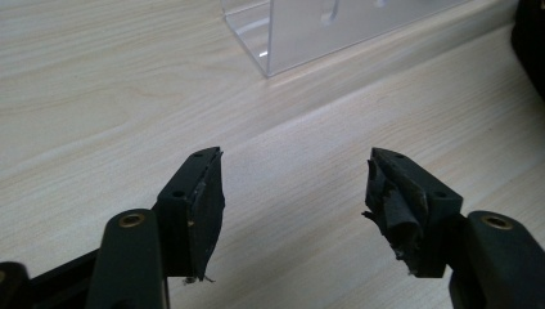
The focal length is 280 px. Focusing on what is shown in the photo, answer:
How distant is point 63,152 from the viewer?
0.14 metres

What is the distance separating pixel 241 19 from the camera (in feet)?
0.64

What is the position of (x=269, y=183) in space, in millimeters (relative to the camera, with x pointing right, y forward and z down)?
(-1, 141, 15)

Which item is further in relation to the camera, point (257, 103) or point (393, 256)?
point (257, 103)

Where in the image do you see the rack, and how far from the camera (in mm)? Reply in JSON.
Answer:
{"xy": [309, 32], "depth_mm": 156}

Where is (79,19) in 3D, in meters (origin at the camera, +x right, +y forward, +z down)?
(-0.131, 0.188, -0.091)

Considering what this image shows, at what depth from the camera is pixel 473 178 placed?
149 mm

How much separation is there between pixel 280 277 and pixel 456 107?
148 millimetres

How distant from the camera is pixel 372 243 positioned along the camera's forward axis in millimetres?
129

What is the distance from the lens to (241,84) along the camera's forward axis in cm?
17.0

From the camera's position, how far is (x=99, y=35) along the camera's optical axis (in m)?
0.18

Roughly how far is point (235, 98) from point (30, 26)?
5.85 inches

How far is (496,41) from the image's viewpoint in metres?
0.20

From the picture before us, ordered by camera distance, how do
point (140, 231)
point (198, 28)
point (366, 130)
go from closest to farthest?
1. point (140, 231)
2. point (366, 130)
3. point (198, 28)

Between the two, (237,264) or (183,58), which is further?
(183,58)

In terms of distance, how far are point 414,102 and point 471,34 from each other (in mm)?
90

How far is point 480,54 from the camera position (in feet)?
0.64

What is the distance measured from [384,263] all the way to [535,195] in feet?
0.31
